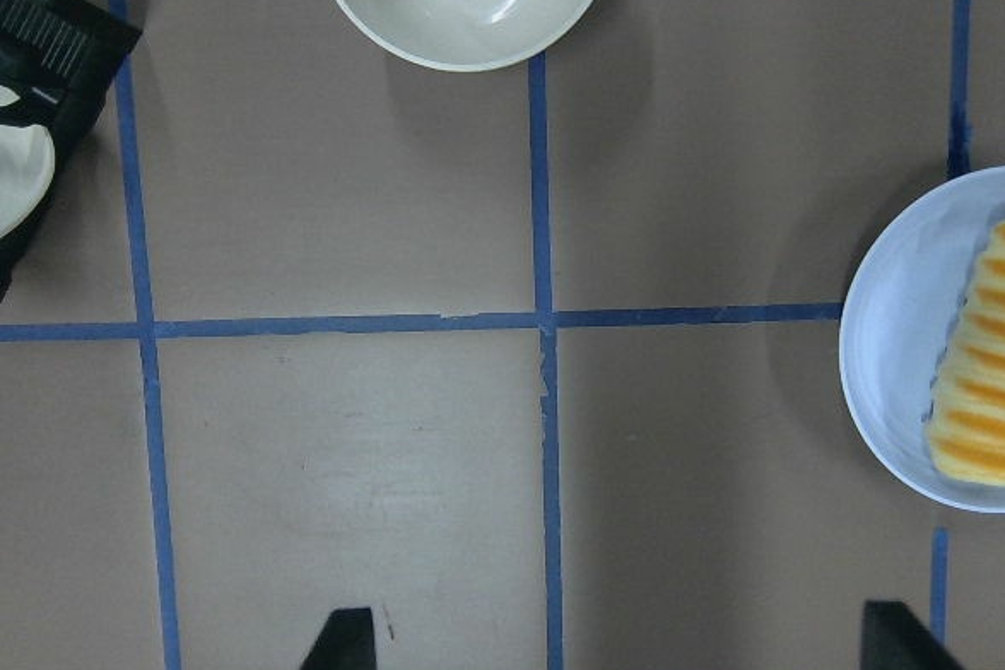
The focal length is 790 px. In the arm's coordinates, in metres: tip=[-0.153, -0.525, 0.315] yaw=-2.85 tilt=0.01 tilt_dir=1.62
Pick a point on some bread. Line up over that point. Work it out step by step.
Bread: pixel (997, 392)
Where the gripper would land: (573, 372)
Gap right in the picture ≈ 0.234 m
Gap up in the picture ≈ -0.007 m
Picture right, in the arm's axes = (cos(yaw), sin(yaw)) = (cos(-2.85), sin(-2.85)) = (-0.958, -0.287)
Picture up, in the arm's axes = (-sin(yaw), cos(yaw)) = (0.287, -0.958)
Move = gap right × picture right + gap up × picture up = 0.234 × (-0.958, -0.287) + (-0.007) × (0.287, -0.958) = (-0.226, -0.060) m
Goal = tip + move = (-0.153, -0.525) + (-0.226, -0.060) = (-0.379, -0.585) m
Distance to move = √((-0.226)² + (-0.060)²) = 0.234 m
Lined up before the move (within 0.02 m)? 0.234 ≥ 0.02, so no
